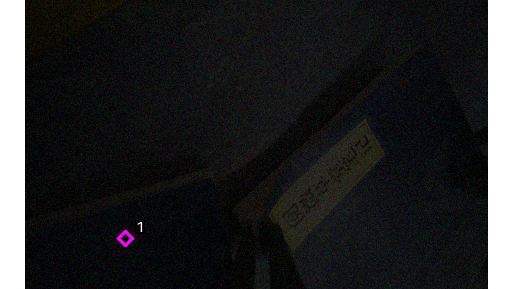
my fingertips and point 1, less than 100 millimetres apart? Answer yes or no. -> Yes
